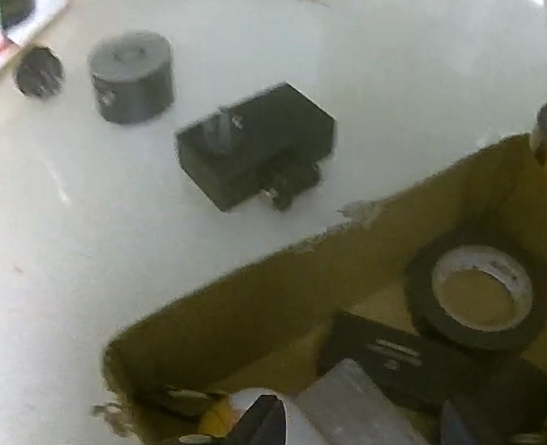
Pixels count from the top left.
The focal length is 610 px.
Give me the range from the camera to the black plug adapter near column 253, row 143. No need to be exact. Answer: 14 in
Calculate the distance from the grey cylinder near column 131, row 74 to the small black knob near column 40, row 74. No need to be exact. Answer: 3 in
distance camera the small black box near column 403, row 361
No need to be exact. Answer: 10 in
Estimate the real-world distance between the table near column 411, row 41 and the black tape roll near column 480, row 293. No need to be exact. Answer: 10 in
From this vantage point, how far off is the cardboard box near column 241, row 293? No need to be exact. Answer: 9 in
